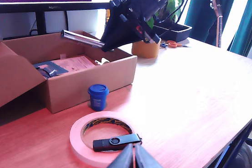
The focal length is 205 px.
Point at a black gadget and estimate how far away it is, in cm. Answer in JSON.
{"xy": [116, 141], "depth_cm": 29.1}
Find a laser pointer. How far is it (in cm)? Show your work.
Position in the image: (81, 38)
Opposite edges: (61, 32), (103, 45)
Apparent span = √((103 - 61)² + (45 - 32)²) = 44 px
True span ≈ 8.3 cm
Distance = focal length · true span / apparent span = 205 · 8.3 / 44 = 38.7 cm
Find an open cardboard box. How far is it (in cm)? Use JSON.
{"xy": [91, 78], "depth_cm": 37.6}
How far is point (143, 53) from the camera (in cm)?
63.0
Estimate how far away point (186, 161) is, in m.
0.305
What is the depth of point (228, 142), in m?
0.356
